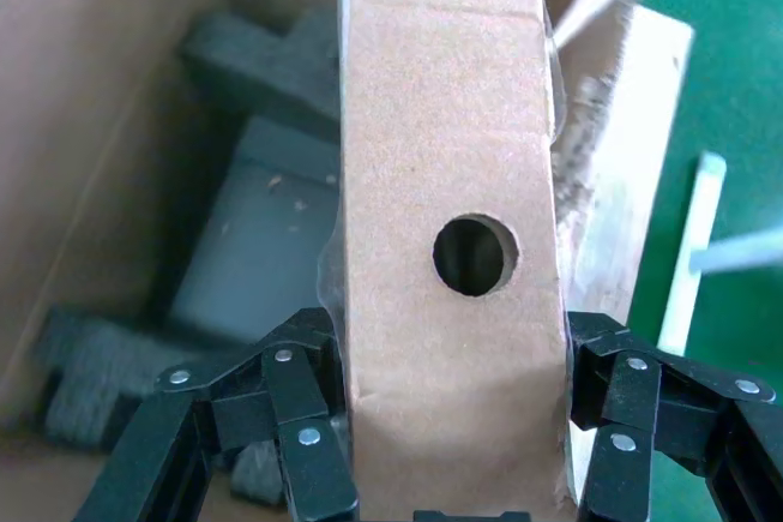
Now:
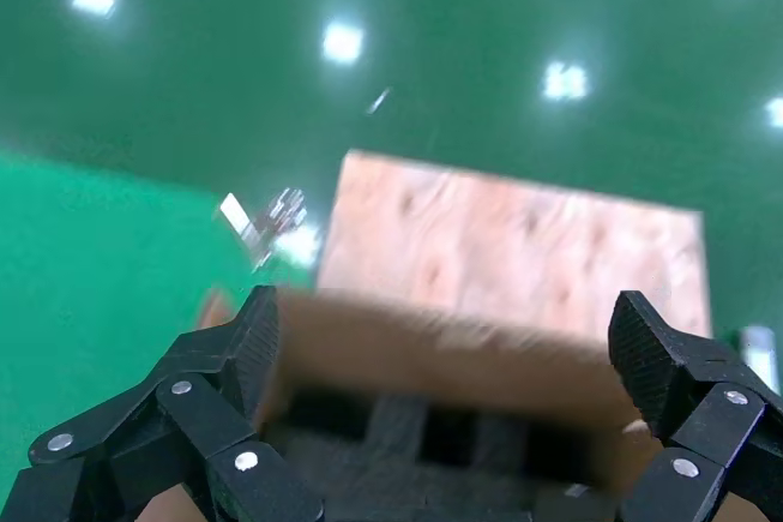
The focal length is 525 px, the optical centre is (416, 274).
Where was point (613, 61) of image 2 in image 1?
out of view
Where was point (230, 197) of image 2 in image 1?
out of view
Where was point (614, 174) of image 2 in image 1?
out of view
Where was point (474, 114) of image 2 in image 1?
out of view
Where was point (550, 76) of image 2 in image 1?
out of view
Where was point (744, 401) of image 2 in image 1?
on the gripper
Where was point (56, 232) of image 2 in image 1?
out of view
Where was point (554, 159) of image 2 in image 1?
out of view
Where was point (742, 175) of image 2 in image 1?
out of view
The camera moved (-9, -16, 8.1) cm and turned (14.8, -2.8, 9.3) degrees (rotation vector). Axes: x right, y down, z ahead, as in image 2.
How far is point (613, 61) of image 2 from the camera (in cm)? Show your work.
Match in image 1: out of view, so can't triangulate
Estimated depth ~ 59.4 cm
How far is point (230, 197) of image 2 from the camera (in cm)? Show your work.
Match in image 1: out of view, so can't triangulate
Estimated depth ~ 51.4 cm
